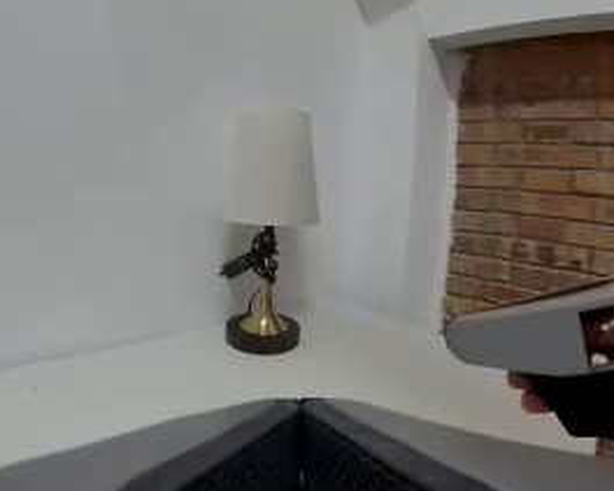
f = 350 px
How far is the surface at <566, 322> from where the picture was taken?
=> Roughly 12.6 cm from the viewpoint.
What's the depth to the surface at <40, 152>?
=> 40.6 cm.
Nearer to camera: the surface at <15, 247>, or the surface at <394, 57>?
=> Should be the surface at <15, 247>.
